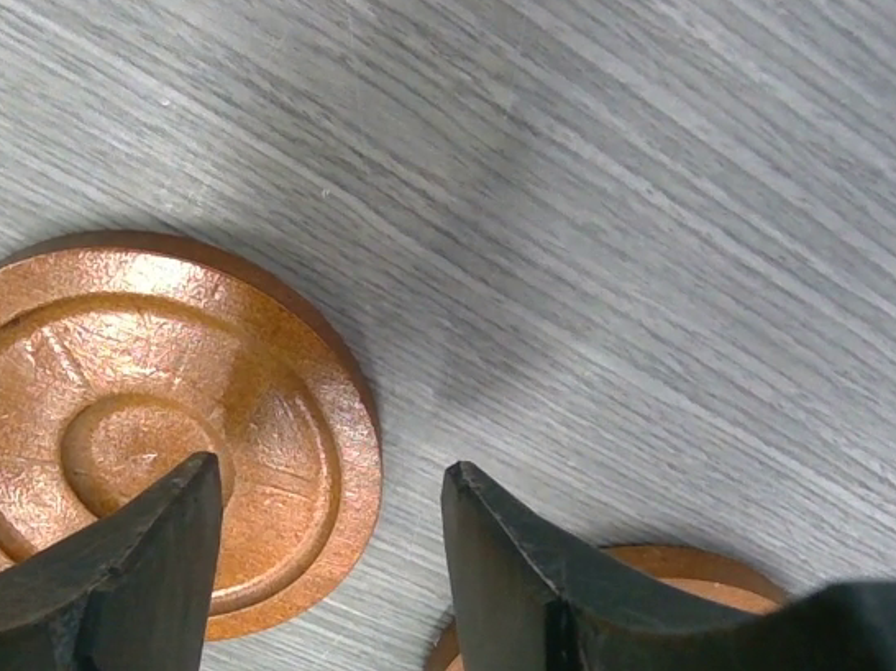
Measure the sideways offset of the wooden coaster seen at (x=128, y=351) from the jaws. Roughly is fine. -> 0.04 m to the left, more or less.
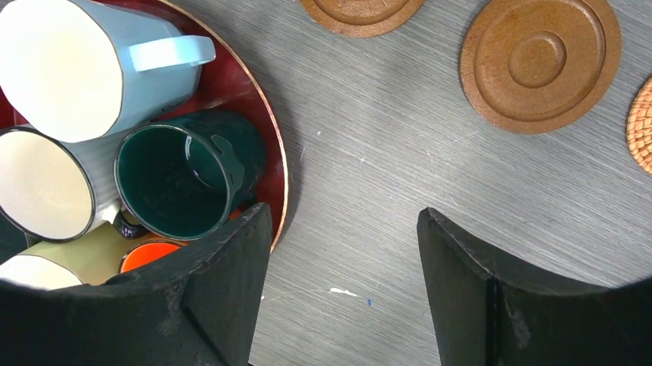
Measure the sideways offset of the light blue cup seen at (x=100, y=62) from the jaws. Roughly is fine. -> 0.14 m to the left, more or less.
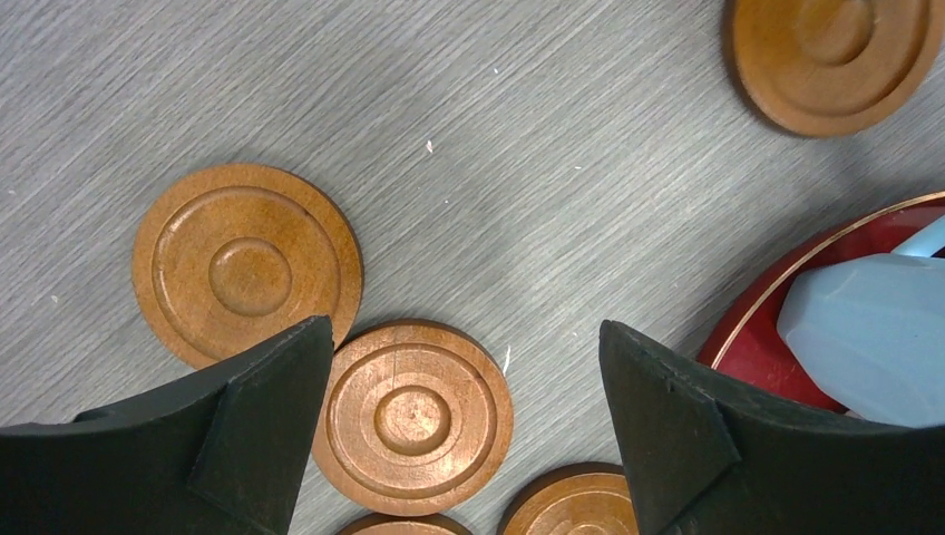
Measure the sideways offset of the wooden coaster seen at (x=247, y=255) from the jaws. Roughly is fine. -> 0.11 m to the left, more or less.
